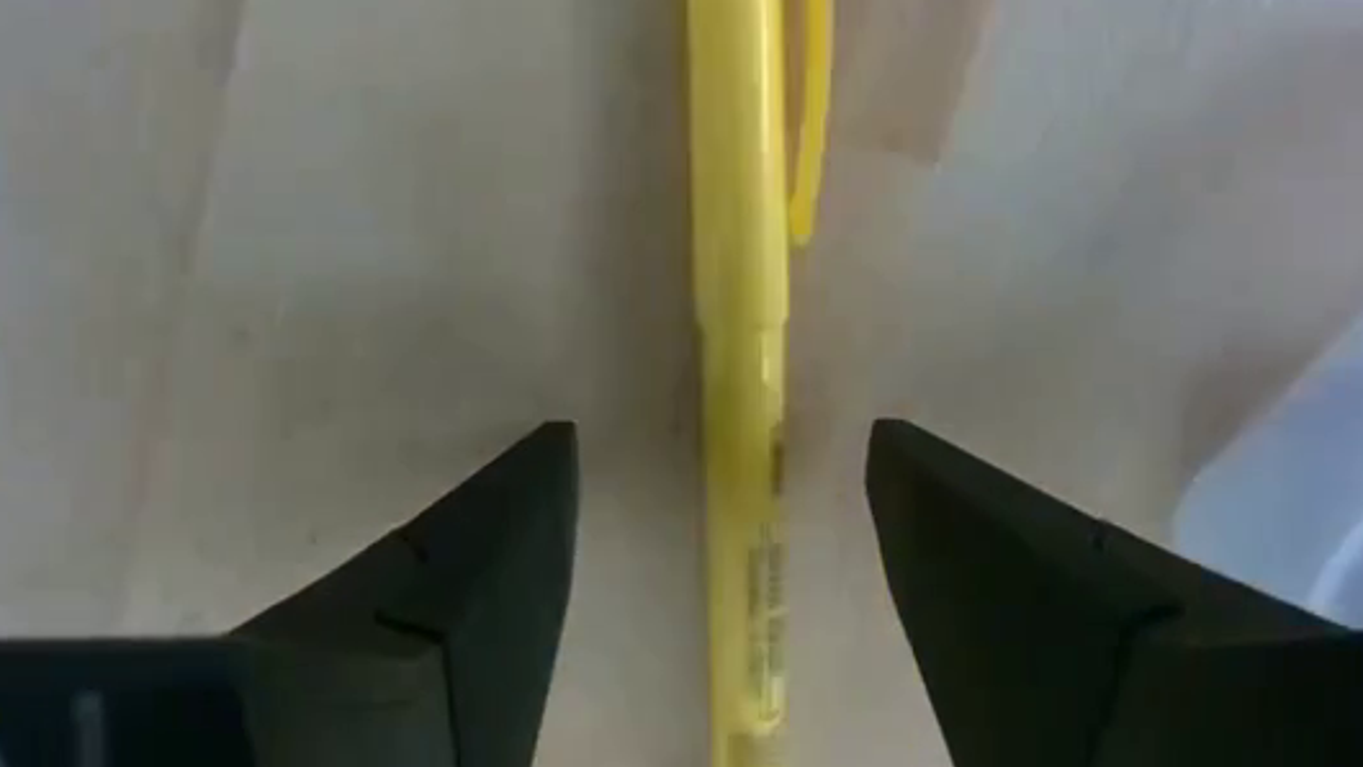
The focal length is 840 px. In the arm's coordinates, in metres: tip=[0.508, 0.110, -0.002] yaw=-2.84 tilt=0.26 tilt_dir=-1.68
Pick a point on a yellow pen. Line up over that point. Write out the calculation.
Yellow pen: pixel (739, 379)
Going straight down, the gripper lands at: (746, 471)
Offset right in the image ≈ -0.002 m
Offset up in the image ≈ 0.013 m
Image right, in the arm's axes = (cos(yaw), sin(yaw)) = (cos(-2.84), sin(-2.84)) = (-0.955, -0.297)
Image up, in the arm's axes = (-sin(yaw), cos(yaw)) = (0.297, -0.955)
Move = offset right * image right + offset up * image up = -0.002 * (-0.955, -0.297) + 0.013 * (0.297, -0.955) = (0.006, -0.012) m
Goal = tip + move = (0.508, 0.110) + (0.006, -0.012) = (0.514, 0.098) m
Distance to move = sqrt(0.006^2 + (-0.012)^2) = 0.013 m
Lined up to begin with (within 0.02 m)? 0.013 < 0.02, so yes
